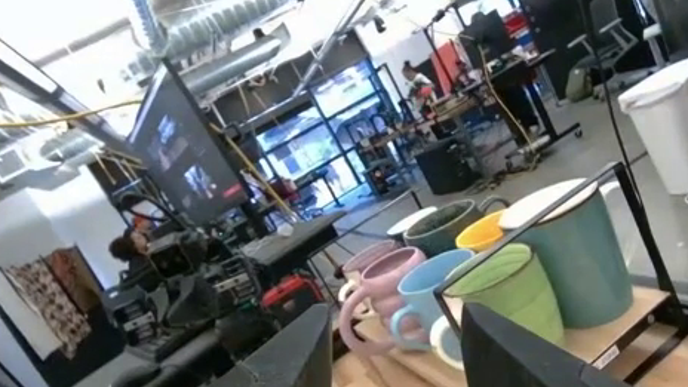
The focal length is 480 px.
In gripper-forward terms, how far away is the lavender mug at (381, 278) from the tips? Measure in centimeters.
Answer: Approx. 41.0 cm
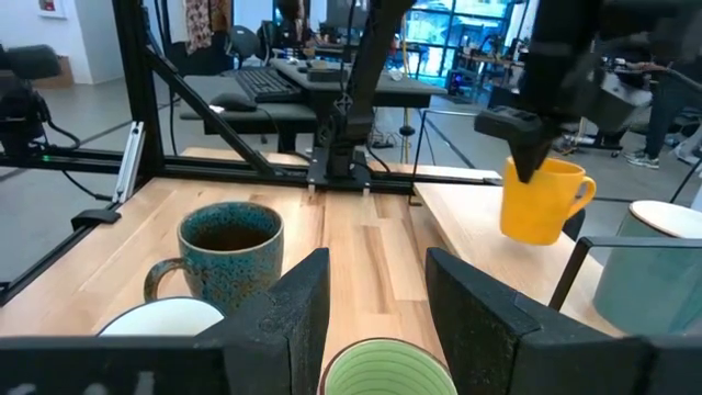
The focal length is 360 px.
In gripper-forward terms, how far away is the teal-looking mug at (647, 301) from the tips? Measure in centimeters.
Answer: Approx. 18.8 cm
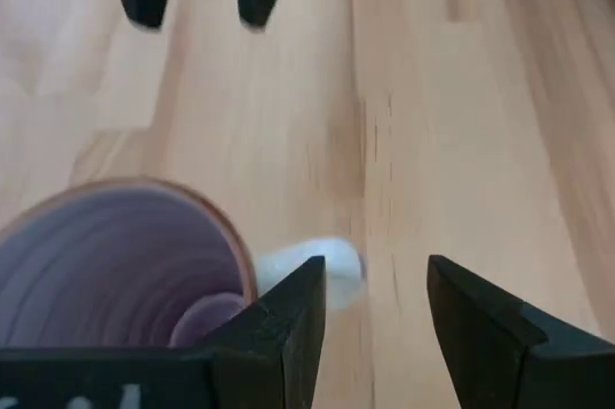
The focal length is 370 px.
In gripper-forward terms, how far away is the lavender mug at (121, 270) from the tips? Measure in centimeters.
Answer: Approx. 2.1 cm
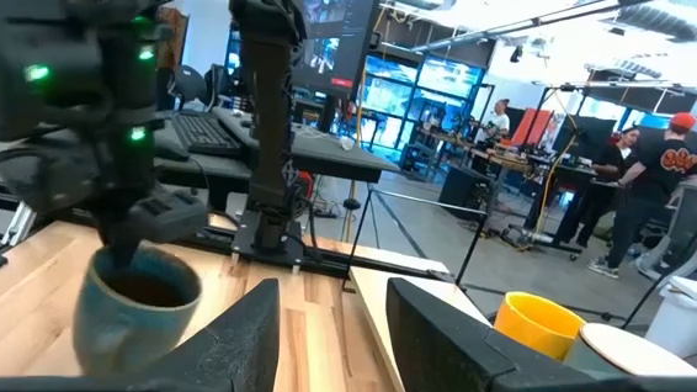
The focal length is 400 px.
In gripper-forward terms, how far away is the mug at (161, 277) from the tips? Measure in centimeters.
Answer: Approx. 23.0 cm
